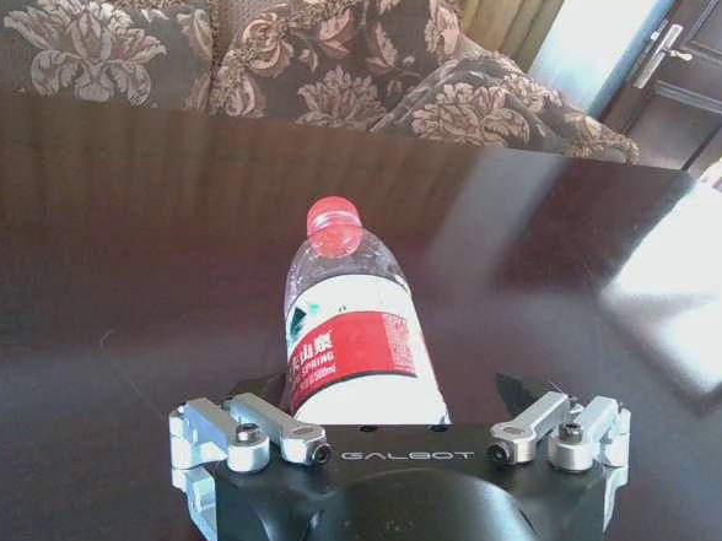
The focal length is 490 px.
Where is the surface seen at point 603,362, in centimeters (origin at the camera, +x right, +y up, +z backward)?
(17.3, -6.6, -34.1)

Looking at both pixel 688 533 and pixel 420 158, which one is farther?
pixel 420 158

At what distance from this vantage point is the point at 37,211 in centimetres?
26.9

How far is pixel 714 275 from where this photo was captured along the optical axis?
52.8cm

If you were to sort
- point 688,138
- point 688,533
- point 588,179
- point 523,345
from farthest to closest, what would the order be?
point 688,138 > point 588,179 > point 523,345 > point 688,533

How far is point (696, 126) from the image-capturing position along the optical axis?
2118mm

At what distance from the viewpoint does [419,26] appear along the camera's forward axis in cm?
141.2

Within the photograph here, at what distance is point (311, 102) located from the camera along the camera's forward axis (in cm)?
136.4

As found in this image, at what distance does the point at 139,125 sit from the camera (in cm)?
36.8

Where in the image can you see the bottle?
(355, 339)

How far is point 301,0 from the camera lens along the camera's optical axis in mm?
1308

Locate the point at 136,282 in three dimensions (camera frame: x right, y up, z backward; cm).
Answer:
(-11.8, -0.6, -25.5)

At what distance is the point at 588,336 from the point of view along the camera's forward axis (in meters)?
0.359

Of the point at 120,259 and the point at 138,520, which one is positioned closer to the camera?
the point at 138,520

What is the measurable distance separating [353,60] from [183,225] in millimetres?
1224

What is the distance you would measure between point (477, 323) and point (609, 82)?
6.755 feet

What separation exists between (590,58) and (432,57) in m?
0.980

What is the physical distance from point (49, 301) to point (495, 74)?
148.7 cm
